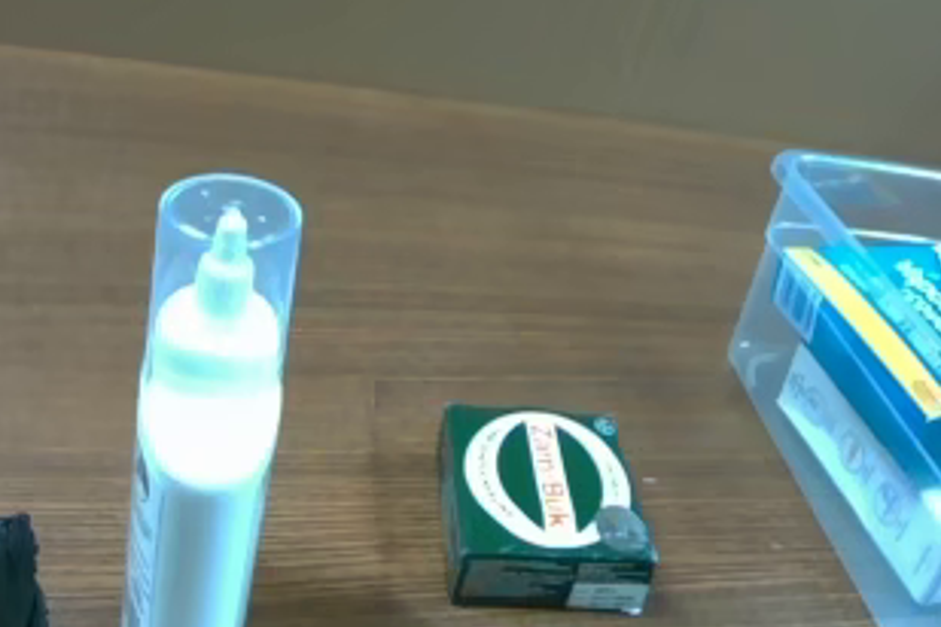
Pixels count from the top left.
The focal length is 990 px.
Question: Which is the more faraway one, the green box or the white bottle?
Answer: green box

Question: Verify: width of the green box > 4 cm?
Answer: Yes

